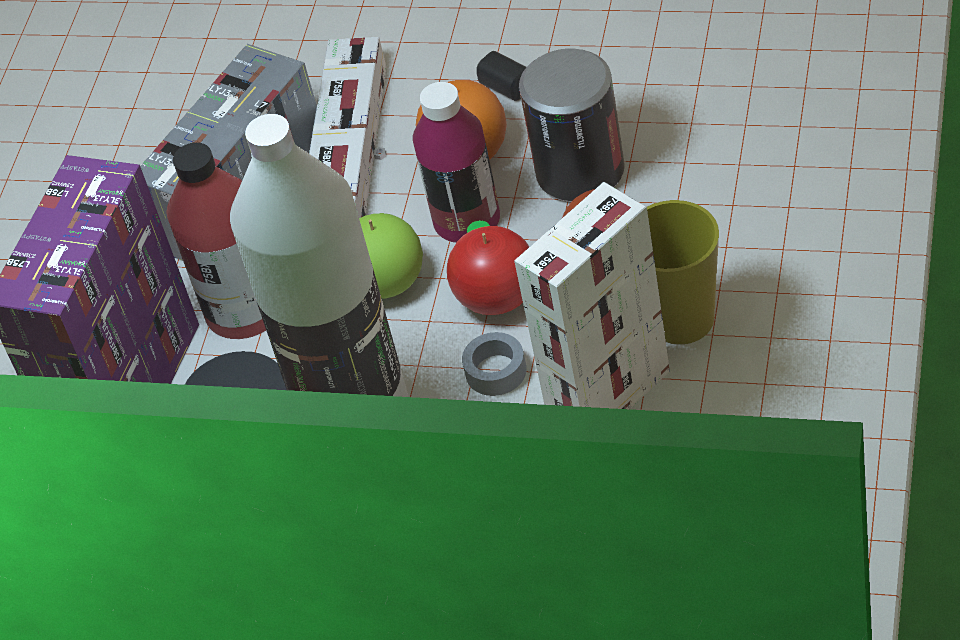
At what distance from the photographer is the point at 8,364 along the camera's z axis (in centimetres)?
191.7

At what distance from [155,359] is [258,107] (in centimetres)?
23.7

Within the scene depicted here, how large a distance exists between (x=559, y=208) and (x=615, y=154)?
0.065 meters

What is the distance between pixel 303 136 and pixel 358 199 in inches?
3.85

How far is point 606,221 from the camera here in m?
1.664

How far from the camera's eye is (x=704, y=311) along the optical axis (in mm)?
1801

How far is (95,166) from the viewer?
5.824 feet

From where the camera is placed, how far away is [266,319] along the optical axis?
1.708 metres

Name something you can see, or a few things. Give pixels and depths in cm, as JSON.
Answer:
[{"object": "box", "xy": [350, 112], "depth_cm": 199.2}]

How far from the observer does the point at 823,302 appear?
1.832 m

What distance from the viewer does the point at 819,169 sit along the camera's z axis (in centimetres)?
192.2

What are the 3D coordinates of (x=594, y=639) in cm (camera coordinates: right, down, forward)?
(6.0, 16.7, 123.2)

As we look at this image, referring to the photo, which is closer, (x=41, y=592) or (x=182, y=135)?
(x=41, y=592)

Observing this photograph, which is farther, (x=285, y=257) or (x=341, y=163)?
(x=341, y=163)

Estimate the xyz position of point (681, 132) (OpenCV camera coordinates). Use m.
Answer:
(0.168, -0.156, 1.972)

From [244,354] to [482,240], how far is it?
0.214 meters

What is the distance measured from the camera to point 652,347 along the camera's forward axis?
5.813 ft

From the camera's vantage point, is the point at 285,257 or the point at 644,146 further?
the point at 644,146
